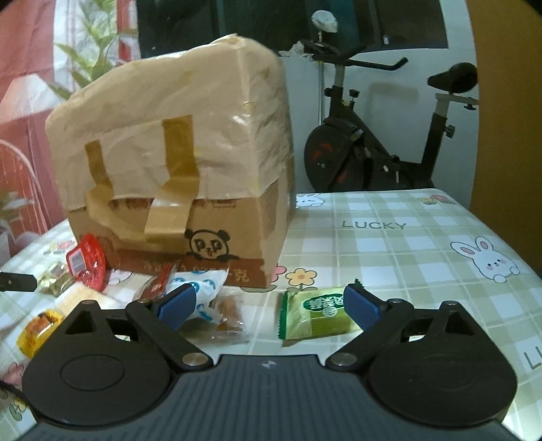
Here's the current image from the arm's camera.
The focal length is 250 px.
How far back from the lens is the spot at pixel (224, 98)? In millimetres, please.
162 millimetres.
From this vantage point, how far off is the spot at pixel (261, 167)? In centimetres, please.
19.3 centimetres.
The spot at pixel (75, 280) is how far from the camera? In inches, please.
10.2 inches.
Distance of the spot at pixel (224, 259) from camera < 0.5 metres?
Yes.
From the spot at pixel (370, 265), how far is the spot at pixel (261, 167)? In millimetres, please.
151 millimetres.
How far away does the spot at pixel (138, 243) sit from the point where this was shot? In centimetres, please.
24.7 centimetres.
